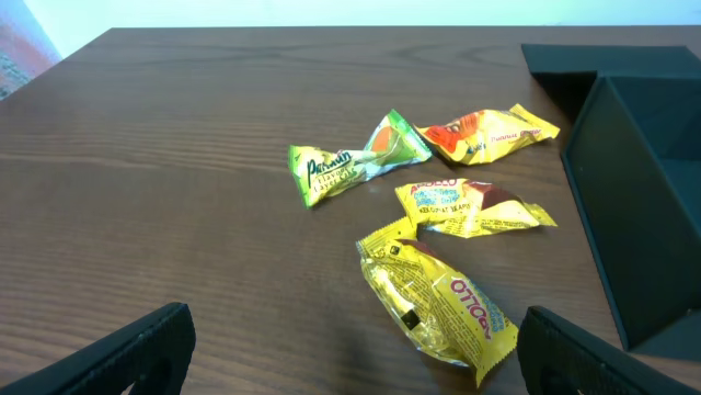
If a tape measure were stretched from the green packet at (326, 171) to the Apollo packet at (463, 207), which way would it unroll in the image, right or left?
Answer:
right
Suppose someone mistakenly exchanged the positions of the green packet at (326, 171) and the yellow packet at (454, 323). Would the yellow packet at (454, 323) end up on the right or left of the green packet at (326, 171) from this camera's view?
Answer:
left
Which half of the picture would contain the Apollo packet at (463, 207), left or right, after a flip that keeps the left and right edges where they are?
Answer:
right
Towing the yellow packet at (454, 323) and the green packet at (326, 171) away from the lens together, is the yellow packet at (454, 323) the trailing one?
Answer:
yes
